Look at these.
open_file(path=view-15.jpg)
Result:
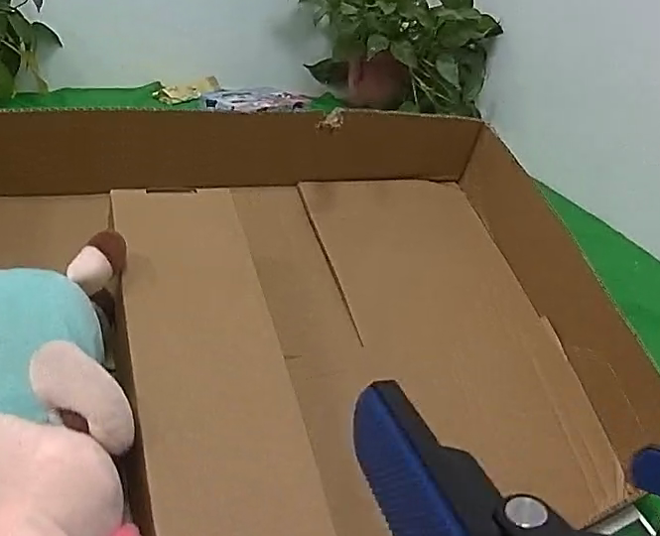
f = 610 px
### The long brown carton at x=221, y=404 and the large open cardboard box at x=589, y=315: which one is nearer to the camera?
The long brown carton.

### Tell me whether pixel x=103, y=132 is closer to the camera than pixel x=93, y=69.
Yes.

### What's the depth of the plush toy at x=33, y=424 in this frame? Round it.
Approx. 21 cm.

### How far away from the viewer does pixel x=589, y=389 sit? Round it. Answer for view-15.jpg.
Approx. 44 cm.

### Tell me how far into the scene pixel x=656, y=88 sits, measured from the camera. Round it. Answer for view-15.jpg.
Approx. 82 cm.

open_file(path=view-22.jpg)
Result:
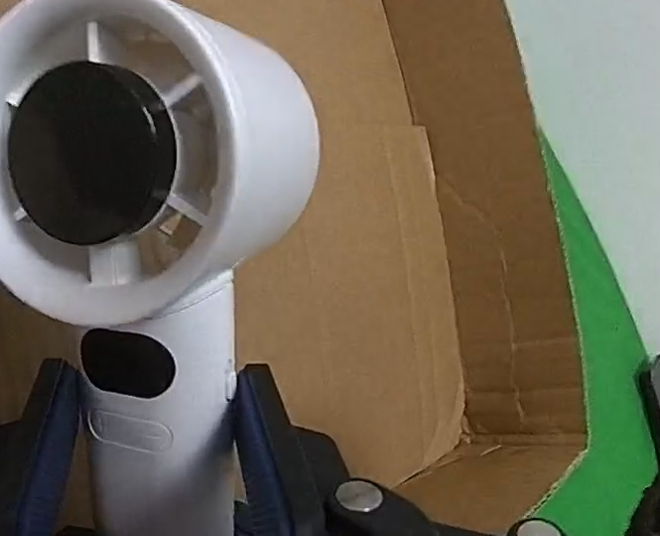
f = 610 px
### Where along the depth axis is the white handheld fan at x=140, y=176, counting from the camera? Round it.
Approx. 9 cm.

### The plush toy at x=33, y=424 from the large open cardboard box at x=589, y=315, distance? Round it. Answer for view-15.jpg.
Approx. 39 cm.

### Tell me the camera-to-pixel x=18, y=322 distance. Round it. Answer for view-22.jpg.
Approx. 15 cm.

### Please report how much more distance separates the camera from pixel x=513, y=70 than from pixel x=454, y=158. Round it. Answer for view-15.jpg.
Approx. 60 cm.

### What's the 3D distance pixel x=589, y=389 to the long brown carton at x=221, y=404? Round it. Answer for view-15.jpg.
Approx. 30 cm.

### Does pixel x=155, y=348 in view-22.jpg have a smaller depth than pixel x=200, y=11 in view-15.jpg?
Yes.

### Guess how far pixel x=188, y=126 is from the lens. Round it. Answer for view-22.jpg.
Approx. 9 cm.

